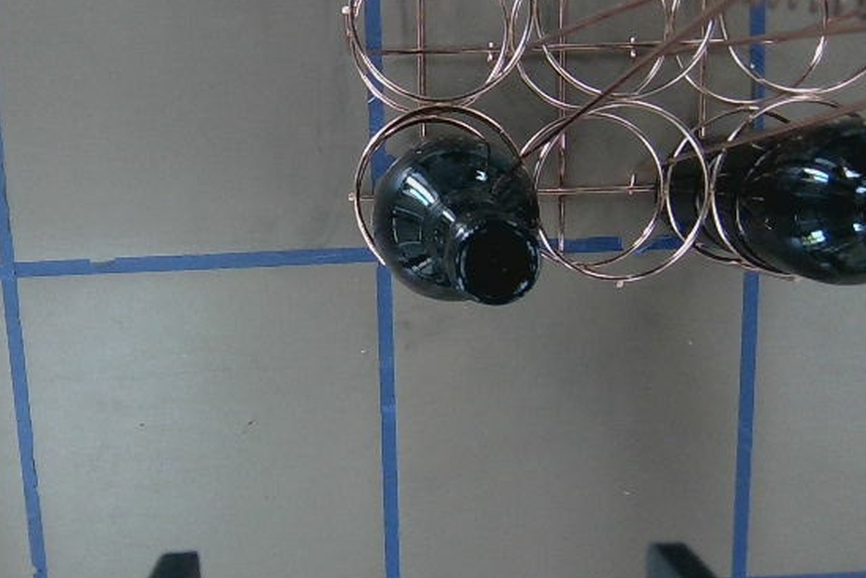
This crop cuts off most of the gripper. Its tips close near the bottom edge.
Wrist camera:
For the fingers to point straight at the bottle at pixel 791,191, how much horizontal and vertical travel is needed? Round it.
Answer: right: 17 cm, then up: 9 cm
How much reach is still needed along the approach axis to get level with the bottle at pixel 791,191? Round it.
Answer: 16 cm
